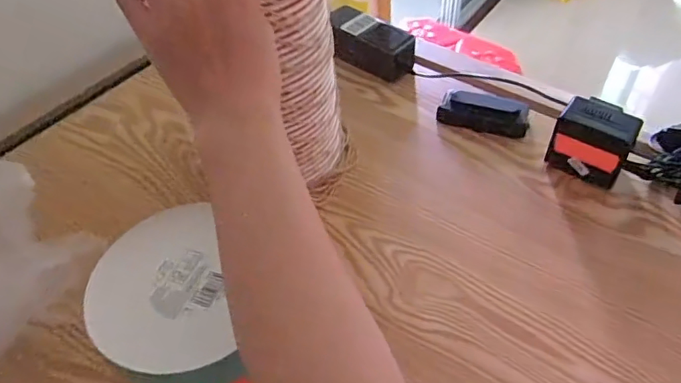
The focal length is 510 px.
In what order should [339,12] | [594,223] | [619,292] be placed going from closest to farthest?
1. [619,292]
2. [594,223]
3. [339,12]

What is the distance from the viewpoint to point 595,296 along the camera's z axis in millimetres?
468

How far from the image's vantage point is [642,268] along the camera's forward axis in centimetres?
48.1

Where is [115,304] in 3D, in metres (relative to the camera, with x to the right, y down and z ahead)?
(-0.143, 0.072, 0.338)

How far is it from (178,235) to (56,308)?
0.170m

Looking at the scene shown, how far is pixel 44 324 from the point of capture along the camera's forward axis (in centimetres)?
45.7

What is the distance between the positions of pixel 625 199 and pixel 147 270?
1.565 ft

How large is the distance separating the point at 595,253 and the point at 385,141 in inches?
10.31

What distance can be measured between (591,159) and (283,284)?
395 mm

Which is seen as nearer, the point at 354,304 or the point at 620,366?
the point at 354,304

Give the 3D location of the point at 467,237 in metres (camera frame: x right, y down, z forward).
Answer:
(0.131, 0.048, 0.522)

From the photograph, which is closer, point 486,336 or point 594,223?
point 486,336

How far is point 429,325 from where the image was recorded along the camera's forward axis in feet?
1.489

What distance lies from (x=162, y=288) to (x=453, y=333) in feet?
0.809

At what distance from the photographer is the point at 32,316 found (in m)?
0.456

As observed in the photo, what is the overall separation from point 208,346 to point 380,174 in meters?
0.315

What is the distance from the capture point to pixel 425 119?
638mm

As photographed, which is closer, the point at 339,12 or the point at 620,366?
the point at 620,366

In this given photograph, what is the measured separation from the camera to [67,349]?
45.1cm

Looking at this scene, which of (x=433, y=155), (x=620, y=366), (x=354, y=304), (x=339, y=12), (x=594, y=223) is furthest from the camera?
(x=339, y=12)

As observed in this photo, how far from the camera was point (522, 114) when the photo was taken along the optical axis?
0.596 metres

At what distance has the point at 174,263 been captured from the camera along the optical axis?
364mm

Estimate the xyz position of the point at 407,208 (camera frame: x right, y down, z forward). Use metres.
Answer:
(0.073, 0.019, 0.549)
